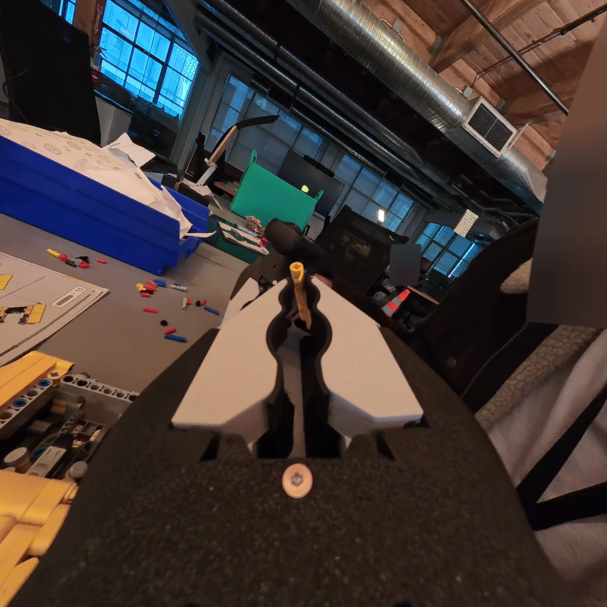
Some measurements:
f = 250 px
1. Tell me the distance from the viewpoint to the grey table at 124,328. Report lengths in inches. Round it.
It's roughly 11 in from the lens.
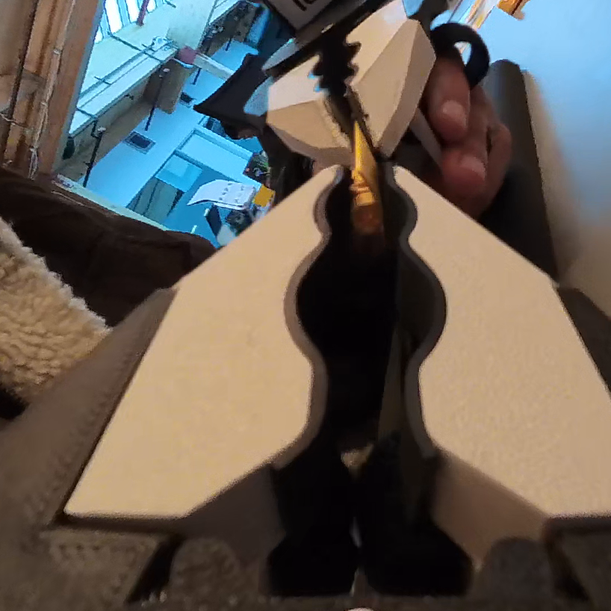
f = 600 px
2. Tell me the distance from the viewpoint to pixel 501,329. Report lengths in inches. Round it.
It's roughly 3 in from the lens.
